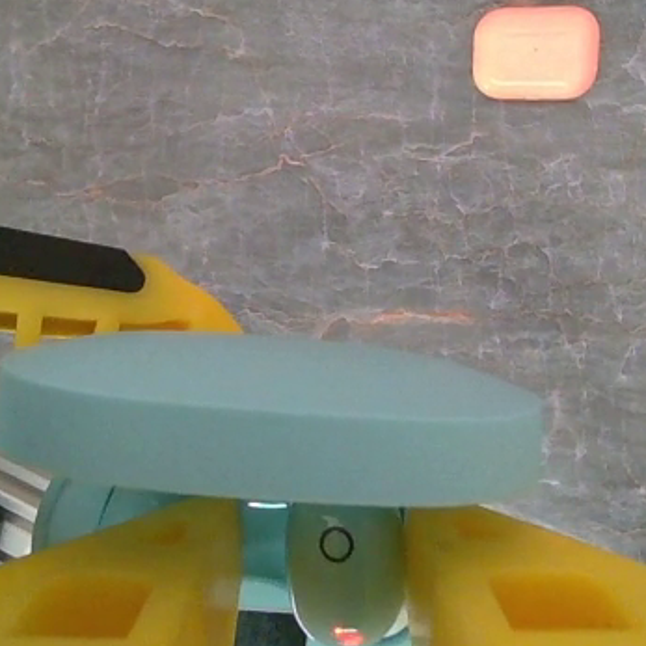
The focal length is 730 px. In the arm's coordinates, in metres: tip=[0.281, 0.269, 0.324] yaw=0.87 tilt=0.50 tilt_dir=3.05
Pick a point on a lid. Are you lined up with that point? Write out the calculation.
Lid: pixel (267, 419)
Where the gripper would land: (317, 524)
Gap right in the image ≈ 0.004 m
Gap up in the image ≈ 0.022 m
Image right, in the arm's axes = (cos(yaw), sin(yaw)) = (cos(0.87), sin(0.87)) = (0.645, 0.764)
Image up, in the arm's axes = (-sin(yaw), cos(yaw)) = (-0.764, 0.645)
Move = gap right × image right + gap up × image up = 0.004 × (0.645, 0.764) + 0.022 × (-0.764, 0.645) = (-0.014, 0.017) m
Goal = tip + move = (0.281, 0.269) + (-0.014, 0.017) = (0.267, 0.286) m
Length of the move = √((-0.014)² + 0.017²) = 0.022 m
Lined up (within 0.02 m)? 0.022 ≥ 0.02, so no
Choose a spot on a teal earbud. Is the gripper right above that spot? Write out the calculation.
Teal earbud: pixel (345, 570)
Where the gripper would land: (317, 524)
Gap right in the image ≈ 0.004 m
Gap up in the image ≈ -0.005 m
Image right, in the arm's axes = (cos(yaw), sin(yaw)) = (cos(0.87), sin(0.87)) = (0.645, 0.764)
Image up, in the arm's axes = (-sin(yaw), cos(yaw)) = (-0.764, 0.645)
Move = gap right × image right + gap up × image up = 0.004 × (0.645, 0.764) + (-0.005) × (-0.764, 0.645) = (0.006, 0.000) m
Goal = tip + move = (0.281, 0.269) + (0.006, 0.000) = (0.287, 0.269) m
Length of the move = √(0.006² + 0.000²) = 0.006 m
Lined up (within 0.02 m)? 0.006 < 0.02, so yes
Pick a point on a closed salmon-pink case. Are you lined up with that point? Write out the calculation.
Closed salmon-pink case: pixel (537, 54)
Where the gripper would land: (317, 524)
Gap right in the image ≈ 0.023 m
Gap up in the image ≈ 0.117 m
Image right, in the arm's axes = (cos(yaw), sin(yaw)) = (cos(0.87), sin(0.87)) = (0.645, 0.764)
Image up, in the arm's axes = (-sin(yaw), cos(yaw)) = (-0.764, 0.645)
Move = gap right × image right + gap up × image up = 0.023 × (0.645, 0.764) + 0.117 × (-0.764, 0.645) = (-0.075, 0.093) m
Goal = tip + move = (0.281, 0.269) + (-0.075, 0.093) = (0.206, 0.362) m
Length of the move = √((-0.075)² + 0.093²) = 0.119 m
Lined up (within 0.02 m)? 0.119 ≥ 0.02, so no
